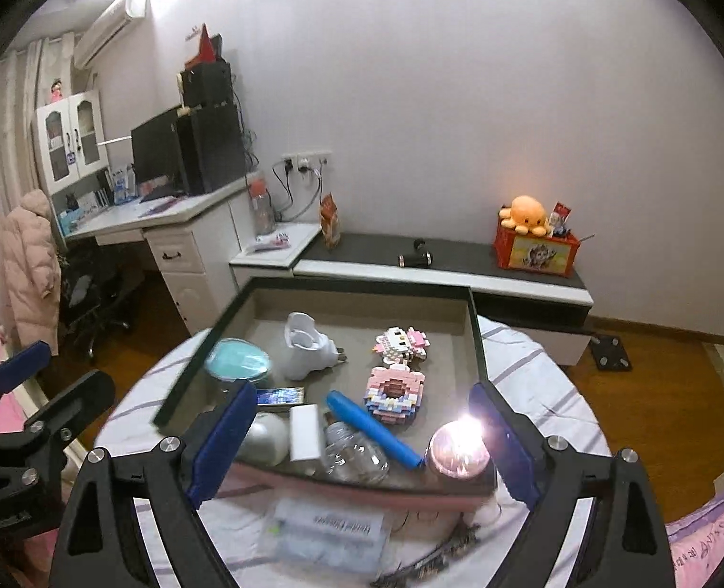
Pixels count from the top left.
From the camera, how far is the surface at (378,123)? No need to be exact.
106cm
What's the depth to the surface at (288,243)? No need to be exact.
121cm
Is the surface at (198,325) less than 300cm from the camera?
yes
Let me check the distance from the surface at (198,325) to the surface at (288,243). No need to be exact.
59cm
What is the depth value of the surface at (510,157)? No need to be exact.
100cm
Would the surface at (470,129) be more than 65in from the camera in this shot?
no
